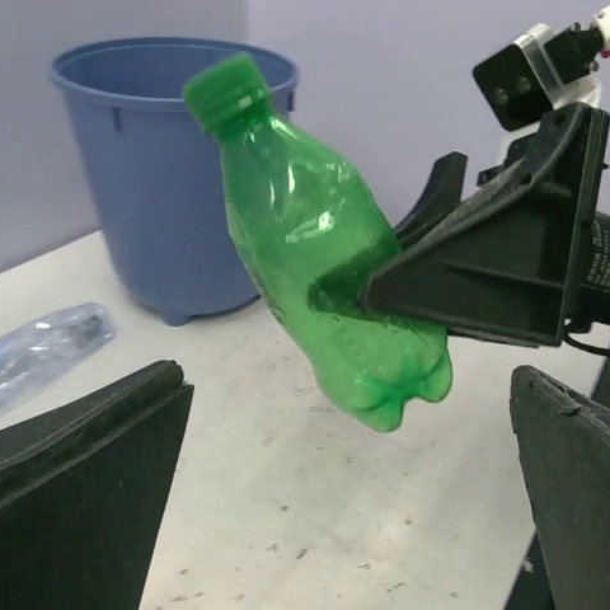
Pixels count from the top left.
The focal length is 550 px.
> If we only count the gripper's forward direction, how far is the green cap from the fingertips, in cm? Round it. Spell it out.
Ten centimetres
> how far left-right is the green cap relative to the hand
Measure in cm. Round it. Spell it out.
Left: four centimetres
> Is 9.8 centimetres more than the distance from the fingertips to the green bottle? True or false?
True
